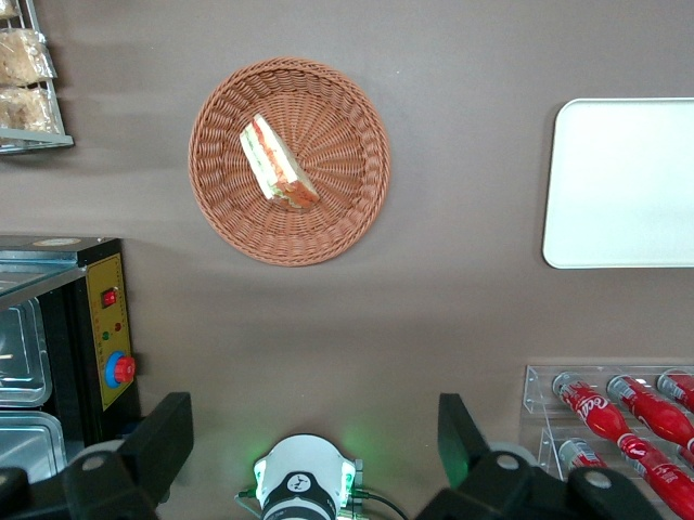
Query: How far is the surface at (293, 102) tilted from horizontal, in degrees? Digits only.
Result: 3
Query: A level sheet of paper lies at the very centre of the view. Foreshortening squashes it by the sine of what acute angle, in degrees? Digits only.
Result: 77
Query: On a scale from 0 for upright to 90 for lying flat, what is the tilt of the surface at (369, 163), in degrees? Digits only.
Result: 47
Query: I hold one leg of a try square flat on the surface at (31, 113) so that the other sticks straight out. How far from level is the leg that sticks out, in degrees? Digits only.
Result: 75
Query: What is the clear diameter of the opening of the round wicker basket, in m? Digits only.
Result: 0.275
